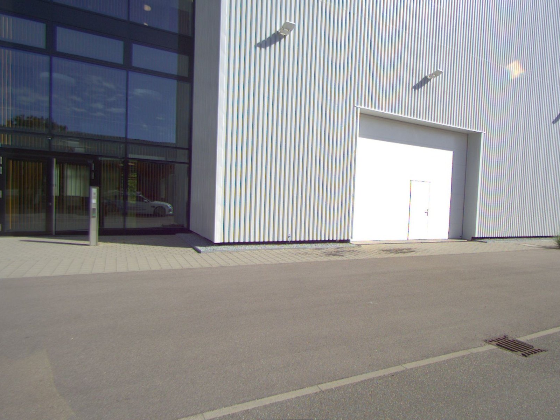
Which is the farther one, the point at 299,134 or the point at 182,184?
the point at 182,184

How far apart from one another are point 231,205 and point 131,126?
5.11 m

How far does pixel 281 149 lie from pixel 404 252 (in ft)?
15.1

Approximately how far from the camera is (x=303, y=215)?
10630 mm

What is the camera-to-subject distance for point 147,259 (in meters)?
7.55

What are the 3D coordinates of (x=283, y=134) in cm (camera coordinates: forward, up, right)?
(1019, 214, 11)

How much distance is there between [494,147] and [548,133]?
4.41 meters

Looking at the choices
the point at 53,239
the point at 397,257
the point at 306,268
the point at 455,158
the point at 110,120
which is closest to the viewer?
the point at 306,268

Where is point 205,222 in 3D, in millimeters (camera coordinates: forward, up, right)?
(10313, -347, -2170)

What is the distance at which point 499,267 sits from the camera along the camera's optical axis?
27.1 ft

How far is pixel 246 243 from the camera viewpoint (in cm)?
974

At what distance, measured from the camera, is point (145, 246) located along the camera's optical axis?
916cm

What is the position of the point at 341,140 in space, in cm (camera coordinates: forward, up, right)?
(1105, 216, 198)

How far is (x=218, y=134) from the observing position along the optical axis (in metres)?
9.36

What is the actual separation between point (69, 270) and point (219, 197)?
3.97 metres

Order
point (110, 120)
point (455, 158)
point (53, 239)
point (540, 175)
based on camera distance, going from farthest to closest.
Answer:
1. point (540, 175)
2. point (455, 158)
3. point (110, 120)
4. point (53, 239)

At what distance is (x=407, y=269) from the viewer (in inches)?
302

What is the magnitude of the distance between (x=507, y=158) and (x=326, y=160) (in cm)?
961

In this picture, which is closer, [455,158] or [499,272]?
[499,272]

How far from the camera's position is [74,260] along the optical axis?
23.6 feet

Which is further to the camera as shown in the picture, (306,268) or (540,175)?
(540,175)

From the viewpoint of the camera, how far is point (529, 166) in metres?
15.6

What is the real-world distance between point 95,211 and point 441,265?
10.7 m
